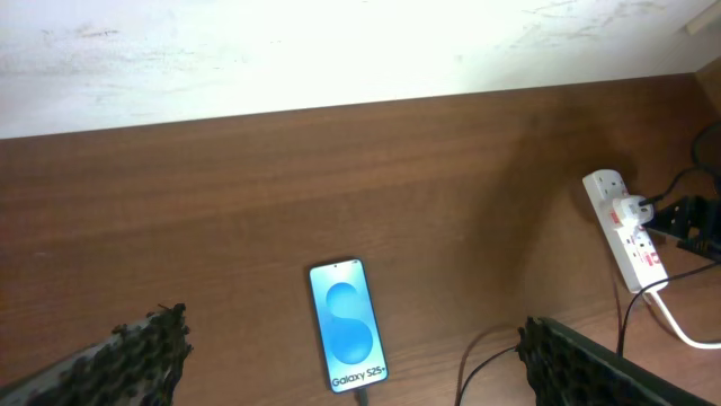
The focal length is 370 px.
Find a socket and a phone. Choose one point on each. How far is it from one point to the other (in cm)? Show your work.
Socket: pixel (629, 241), depth ≈ 58.9 cm
Phone: pixel (339, 287), depth ≈ 48.9 cm
Difference in the image plane ≈ 46.7 cm
Depth difference = 58.9 - 48.9 = 10.0 cm
Distance = √(difference in the image plane² + depth difference²) = √(46.7² + 10.0²) = 47.8 cm
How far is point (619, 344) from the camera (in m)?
0.551
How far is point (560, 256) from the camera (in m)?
0.584
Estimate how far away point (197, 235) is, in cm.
48.5
